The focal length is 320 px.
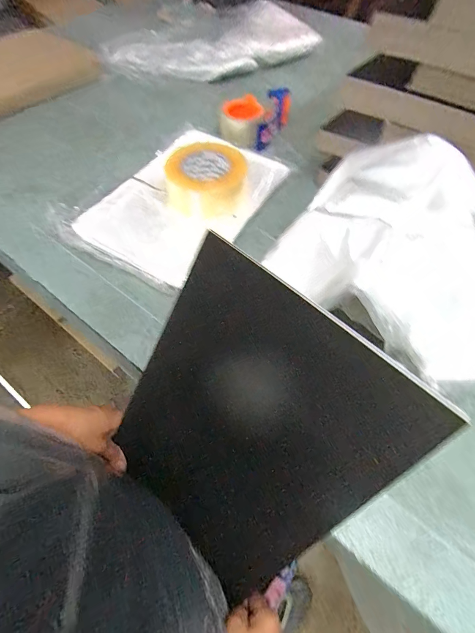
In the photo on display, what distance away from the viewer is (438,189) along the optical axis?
1.250 ft

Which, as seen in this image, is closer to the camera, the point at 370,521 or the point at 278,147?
the point at 370,521

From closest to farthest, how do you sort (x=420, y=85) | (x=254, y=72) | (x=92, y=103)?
(x=420, y=85)
(x=92, y=103)
(x=254, y=72)

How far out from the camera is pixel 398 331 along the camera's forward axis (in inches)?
14.11

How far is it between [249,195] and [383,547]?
497 mm

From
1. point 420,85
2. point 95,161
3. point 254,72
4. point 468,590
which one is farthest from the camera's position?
point 254,72

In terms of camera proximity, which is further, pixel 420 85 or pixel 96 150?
pixel 96 150

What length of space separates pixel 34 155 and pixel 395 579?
0.877 metres

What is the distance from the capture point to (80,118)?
0.788 m

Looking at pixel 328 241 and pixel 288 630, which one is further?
pixel 288 630

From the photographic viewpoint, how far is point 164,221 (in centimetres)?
51.3

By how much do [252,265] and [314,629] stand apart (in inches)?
44.59

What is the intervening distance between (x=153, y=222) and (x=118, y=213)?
6.4cm

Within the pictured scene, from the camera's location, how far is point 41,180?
2.033ft

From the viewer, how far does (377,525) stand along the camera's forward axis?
1.028 feet

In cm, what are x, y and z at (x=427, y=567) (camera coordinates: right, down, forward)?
(17.7, 23.3, 30.1)

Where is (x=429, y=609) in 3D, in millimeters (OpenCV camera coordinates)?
(170, 259, 285)

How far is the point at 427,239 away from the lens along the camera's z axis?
342 millimetres

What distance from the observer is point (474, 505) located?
329 millimetres

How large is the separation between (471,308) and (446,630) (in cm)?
29.2

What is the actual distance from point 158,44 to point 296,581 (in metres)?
1.560

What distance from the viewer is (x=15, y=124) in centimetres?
71.2

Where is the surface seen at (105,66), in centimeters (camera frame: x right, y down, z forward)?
(-31.7, -60.0, 77.4)
